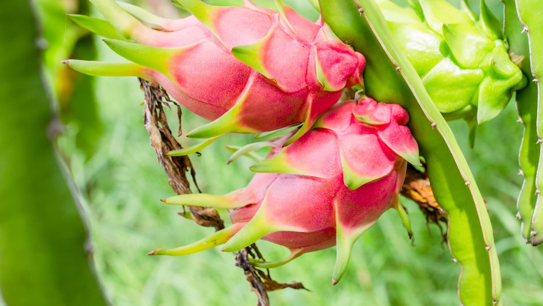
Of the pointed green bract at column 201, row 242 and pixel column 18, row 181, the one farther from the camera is pixel column 18, row 181.
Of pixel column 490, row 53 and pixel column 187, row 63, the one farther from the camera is pixel column 490, row 53.
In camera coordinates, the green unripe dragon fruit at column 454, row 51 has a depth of 37.0 cm.
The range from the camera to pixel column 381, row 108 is 33.5 cm.
